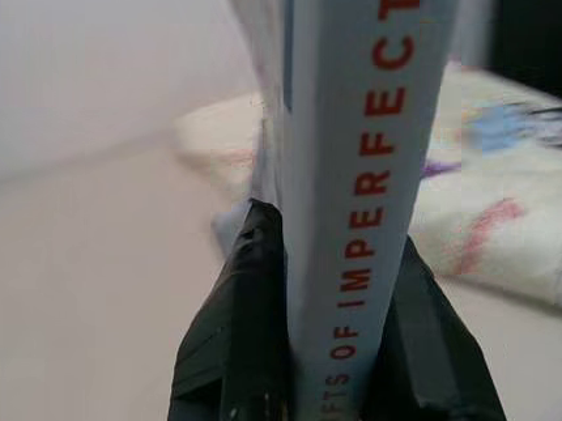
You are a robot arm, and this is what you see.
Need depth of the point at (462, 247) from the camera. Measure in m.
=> 0.705 m, roughly.
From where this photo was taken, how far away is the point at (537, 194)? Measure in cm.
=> Around 71.9 cm.
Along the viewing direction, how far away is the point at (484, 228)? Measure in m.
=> Around 0.692 m.
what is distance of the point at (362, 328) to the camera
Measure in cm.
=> Estimated at 6.7 cm.
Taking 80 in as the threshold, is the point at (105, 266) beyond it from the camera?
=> no
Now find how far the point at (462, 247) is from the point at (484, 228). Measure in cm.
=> It's about 3.7 cm.
